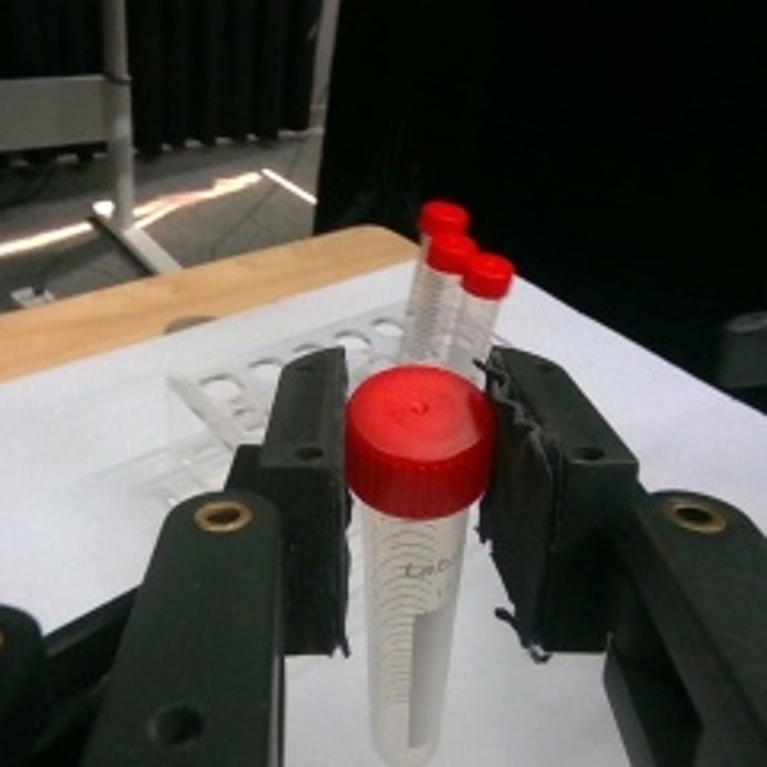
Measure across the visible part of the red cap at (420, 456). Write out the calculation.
Physical size ≈ 2.1 cm
Opposite edges: (420, 365), (420, 519)
Apparent size = 519 - 365 = 154 px
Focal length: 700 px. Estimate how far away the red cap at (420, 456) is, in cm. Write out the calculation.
Depth = focal length · physical size / apparent size = 700 · 2.1 / 154 = 9.5 cm
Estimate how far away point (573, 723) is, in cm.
26.7
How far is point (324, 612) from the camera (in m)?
0.078
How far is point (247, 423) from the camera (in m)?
0.271
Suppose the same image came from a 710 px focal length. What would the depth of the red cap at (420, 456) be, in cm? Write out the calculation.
Depth = focal length · physical size / apparent size = 710 · 2.1 / 154 = 9.7 cm
